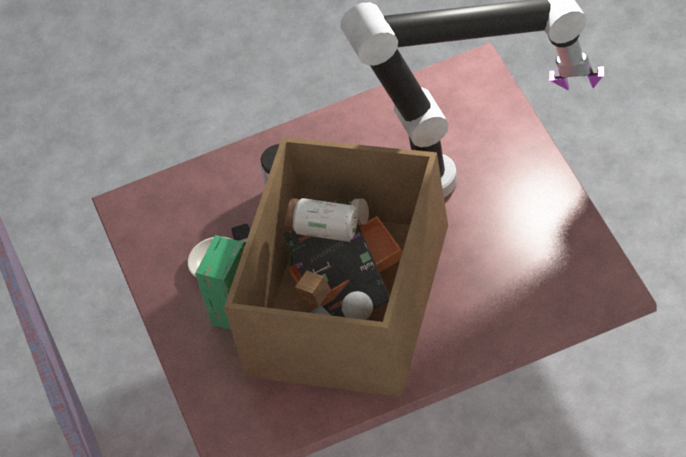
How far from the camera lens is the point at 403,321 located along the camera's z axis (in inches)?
145.14

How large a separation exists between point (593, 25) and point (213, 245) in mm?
1790

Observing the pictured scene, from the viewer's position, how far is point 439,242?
12.819ft

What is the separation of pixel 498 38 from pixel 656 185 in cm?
63.4

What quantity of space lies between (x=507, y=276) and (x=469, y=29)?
48.5cm

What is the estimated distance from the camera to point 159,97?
5.318m

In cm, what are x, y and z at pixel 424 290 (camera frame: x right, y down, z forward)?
(15.2, 11.5, 383.1)

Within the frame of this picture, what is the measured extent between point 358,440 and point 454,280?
2.672 feet

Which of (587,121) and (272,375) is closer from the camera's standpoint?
(272,375)

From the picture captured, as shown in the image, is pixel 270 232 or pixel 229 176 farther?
pixel 229 176

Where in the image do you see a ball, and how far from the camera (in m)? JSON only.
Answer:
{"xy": [357, 305], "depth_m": 3.746}

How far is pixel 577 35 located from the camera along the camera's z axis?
3814 mm

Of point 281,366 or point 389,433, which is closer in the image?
point 281,366

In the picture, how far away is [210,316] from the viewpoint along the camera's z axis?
12.732 feet

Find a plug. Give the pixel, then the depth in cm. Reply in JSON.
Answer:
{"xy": [241, 233], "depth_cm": 401.7}

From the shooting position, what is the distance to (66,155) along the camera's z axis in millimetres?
5239

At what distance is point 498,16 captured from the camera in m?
3.736

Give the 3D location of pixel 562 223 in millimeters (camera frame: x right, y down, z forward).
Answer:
(419, -10, 3938)

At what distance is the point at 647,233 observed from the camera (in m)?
4.835
